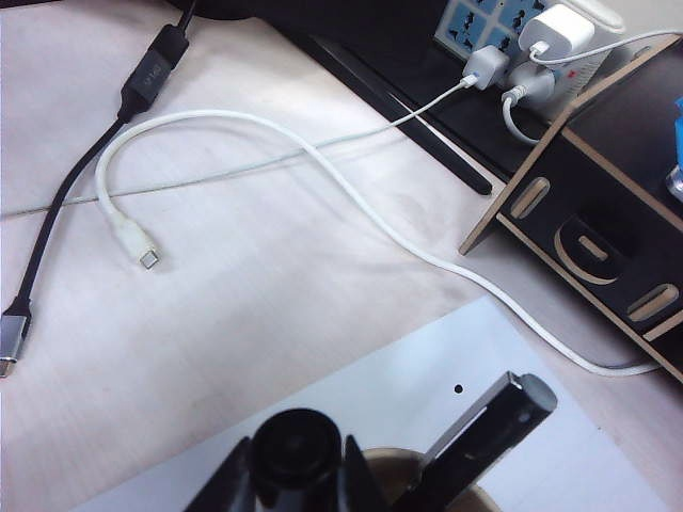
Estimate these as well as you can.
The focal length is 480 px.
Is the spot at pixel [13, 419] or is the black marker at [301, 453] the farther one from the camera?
The spot at pixel [13, 419] is farther.

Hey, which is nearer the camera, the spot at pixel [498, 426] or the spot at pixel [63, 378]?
The nearer one is the spot at pixel [498, 426].

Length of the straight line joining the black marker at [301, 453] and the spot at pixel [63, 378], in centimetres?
Around 17.0 cm, point to point.

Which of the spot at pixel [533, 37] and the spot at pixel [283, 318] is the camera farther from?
That would be the spot at pixel [533, 37].

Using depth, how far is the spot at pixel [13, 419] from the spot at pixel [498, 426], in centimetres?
Just about 19.4 cm.

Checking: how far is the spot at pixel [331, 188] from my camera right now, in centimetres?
32.9 cm from the camera.

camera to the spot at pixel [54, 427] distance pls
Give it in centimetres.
About 20.2 cm.

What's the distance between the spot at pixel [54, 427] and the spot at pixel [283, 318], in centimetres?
I'd say 11.1 cm.

